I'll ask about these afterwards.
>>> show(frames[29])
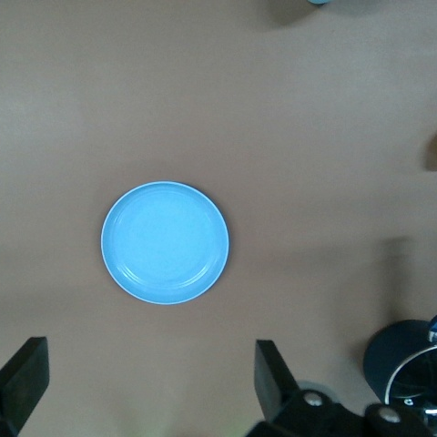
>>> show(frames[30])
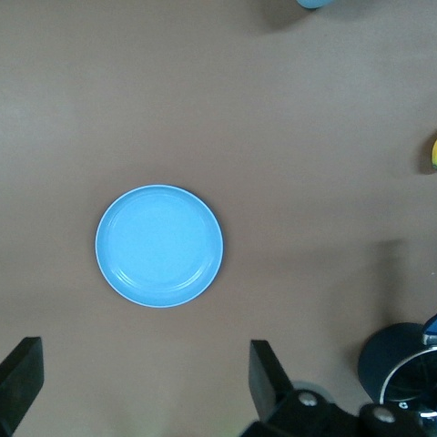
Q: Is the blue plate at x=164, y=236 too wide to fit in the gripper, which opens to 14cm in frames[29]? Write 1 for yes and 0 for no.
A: 1
